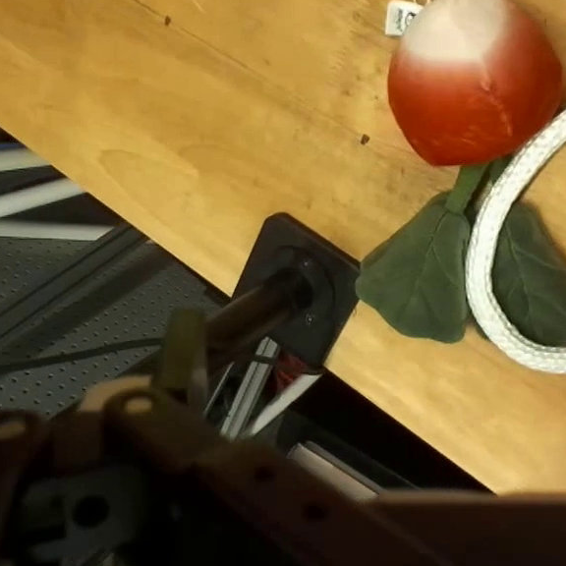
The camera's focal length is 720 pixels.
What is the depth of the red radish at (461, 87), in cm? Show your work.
Physical span ~ 7.3 cm
Opposite edges: (408, 141), (531, 18)
Apparent span = sqrt((531 - 408)**2 + (141 - 18)**2) = 174 px
Distance from the camera = focal length * physical span / apparent span = 720 * 7.3 / 174 = 30.2 cm
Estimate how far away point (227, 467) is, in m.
0.092
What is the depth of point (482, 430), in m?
0.429
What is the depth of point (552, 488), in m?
0.417
